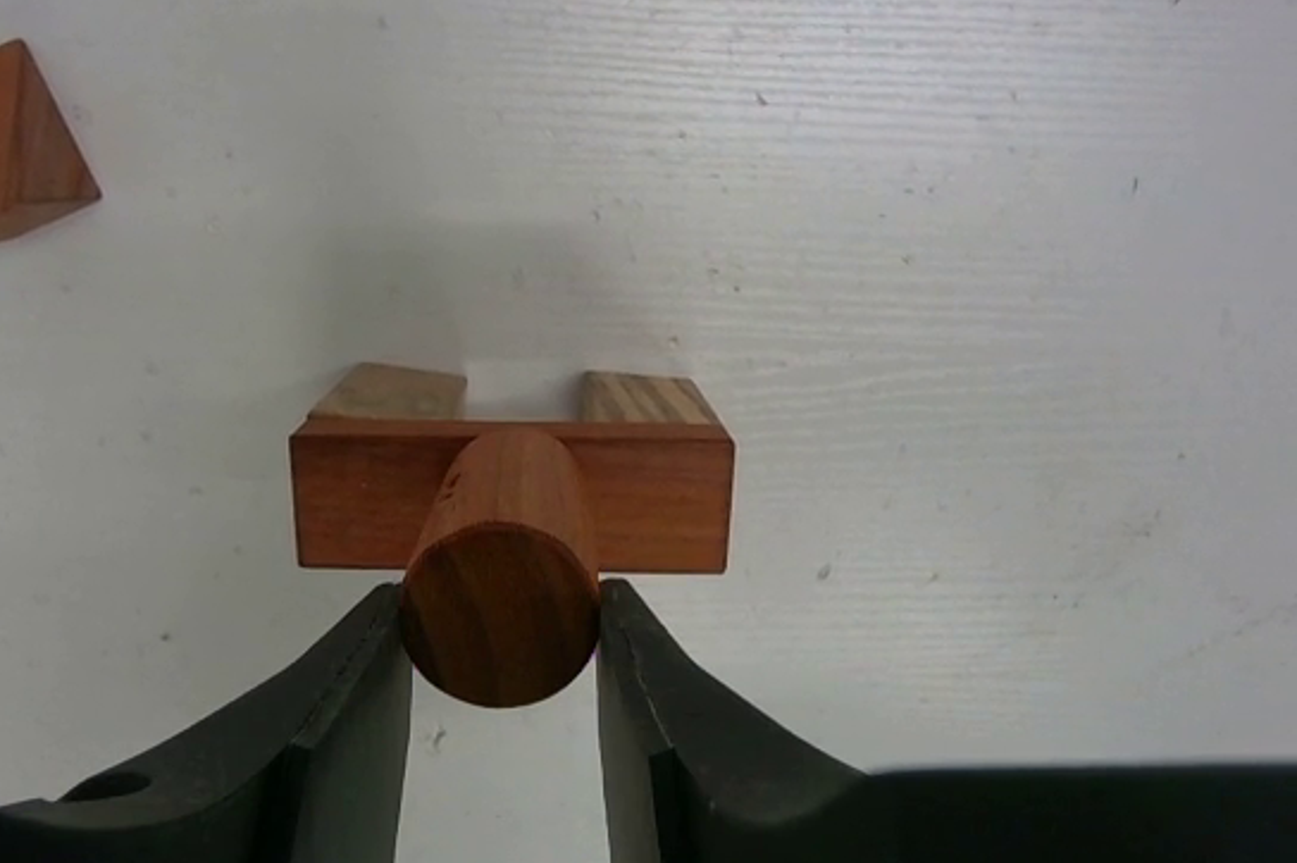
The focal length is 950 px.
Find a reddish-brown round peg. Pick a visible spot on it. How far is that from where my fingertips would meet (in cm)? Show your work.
Where the fingertips would meet: pixel (505, 600), depth ≈ 14.9 cm
Reddish-brown round peg: pixel (499, 592), depth ≈ 13.3 cm
Forward = object depth - fingertip depth = 13.3 - 14.9 = -1.6 cm
Right of the fingertips ≈ 0.0 cm
Down from the fingertips ≈ -0.3 cm
Straight-line distance = √(forward² + right² + down²) = √((-1.6)² + 0.0² + (-0.3)²) = 1.6 cm
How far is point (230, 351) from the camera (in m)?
0.258
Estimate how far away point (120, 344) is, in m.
0.257
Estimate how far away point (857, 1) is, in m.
0.230
